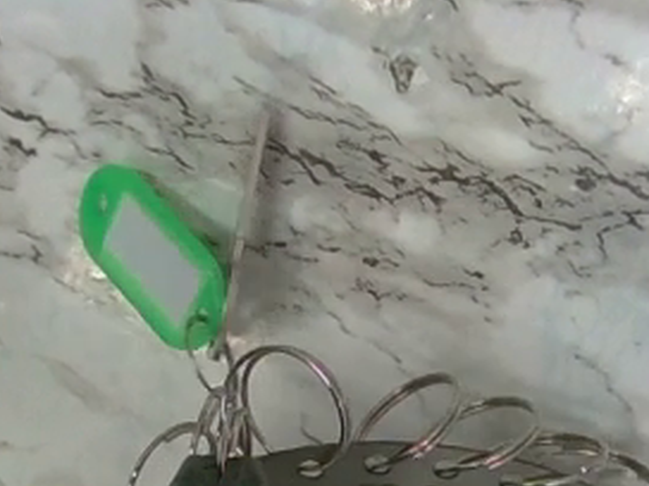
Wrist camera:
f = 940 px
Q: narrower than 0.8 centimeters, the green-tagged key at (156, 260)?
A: No
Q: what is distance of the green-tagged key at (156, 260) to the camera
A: Roughly 19.5 centimeters
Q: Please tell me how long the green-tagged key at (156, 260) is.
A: Roughly 4.2 centimeters
